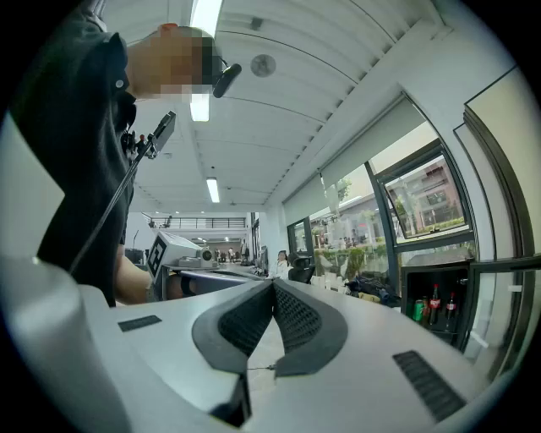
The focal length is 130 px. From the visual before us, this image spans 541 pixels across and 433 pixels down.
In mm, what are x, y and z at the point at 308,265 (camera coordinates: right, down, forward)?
(544, 729, 1783)

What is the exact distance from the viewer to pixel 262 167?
97.98 inches

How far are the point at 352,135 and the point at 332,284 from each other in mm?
2262

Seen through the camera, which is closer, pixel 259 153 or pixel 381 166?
pixel 381 166

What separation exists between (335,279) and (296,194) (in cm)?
196.5

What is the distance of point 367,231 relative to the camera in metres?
1.42

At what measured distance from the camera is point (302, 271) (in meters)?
1.74

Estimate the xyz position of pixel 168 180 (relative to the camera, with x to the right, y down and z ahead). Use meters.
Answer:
(-2.344, -0.802, 2.370)

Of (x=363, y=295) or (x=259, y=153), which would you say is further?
(x=259, y=153)

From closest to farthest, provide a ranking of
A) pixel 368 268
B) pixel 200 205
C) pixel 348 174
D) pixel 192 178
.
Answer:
pixel 368 268 < pixel 348 174 < pixel 192 178 < pixel 200 205

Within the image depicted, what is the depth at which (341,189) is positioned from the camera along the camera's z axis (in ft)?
5.80

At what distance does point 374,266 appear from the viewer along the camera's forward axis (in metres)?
1.29

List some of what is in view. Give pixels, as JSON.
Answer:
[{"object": "soda bottle", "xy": [434, 303]}, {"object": "green can", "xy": [416, 309]}]

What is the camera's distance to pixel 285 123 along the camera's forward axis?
154.4 cm

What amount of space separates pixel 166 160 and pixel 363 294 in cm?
356.4

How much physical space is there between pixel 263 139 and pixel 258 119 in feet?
1.21

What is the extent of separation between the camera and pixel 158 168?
1.96 metres

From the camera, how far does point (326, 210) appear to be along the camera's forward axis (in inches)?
82.55
